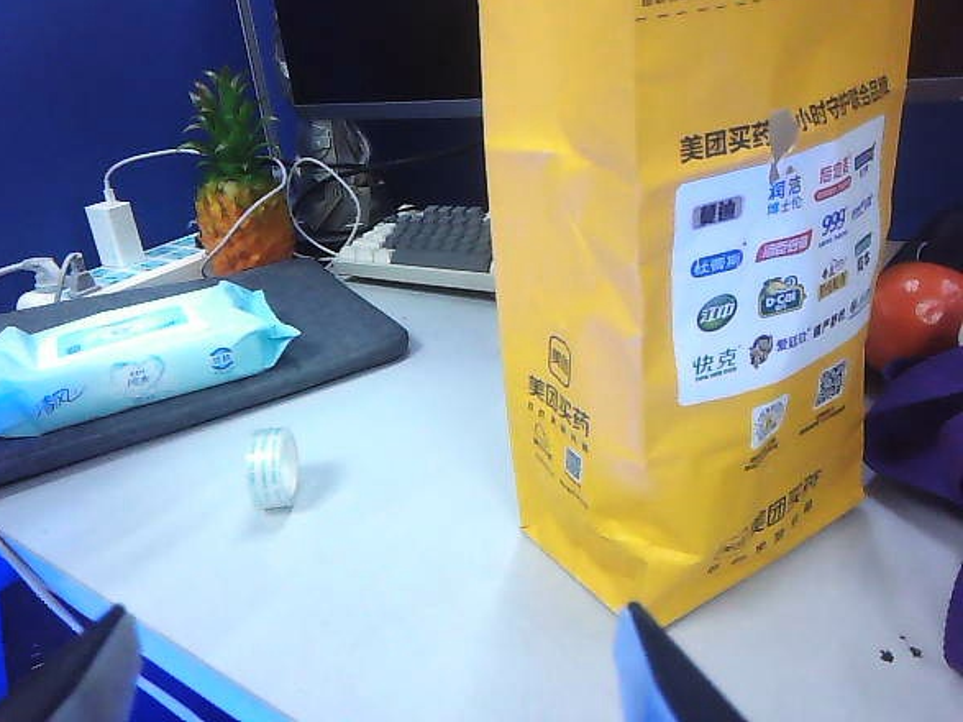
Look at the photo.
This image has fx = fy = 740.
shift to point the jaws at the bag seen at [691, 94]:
right: 81 mm / up: 21 mm
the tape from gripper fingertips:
349 mm
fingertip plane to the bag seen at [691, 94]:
177 mm
